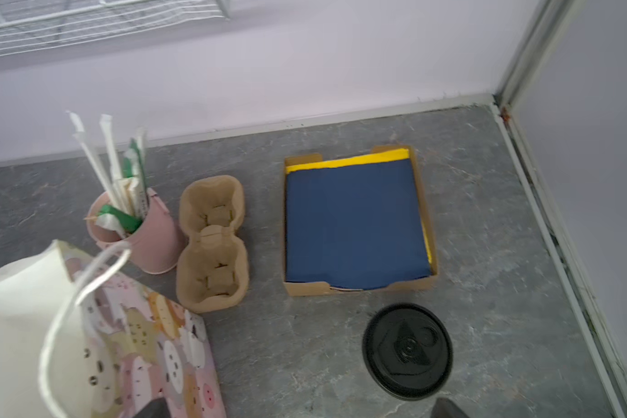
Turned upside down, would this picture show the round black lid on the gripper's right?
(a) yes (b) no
(b) no

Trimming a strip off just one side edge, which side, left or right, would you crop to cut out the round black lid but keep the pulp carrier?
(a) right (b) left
(a) right

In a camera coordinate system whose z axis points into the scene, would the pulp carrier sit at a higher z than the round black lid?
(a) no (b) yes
(b) yes

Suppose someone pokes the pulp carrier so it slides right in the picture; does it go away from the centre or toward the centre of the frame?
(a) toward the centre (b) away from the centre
(a) toward the centre

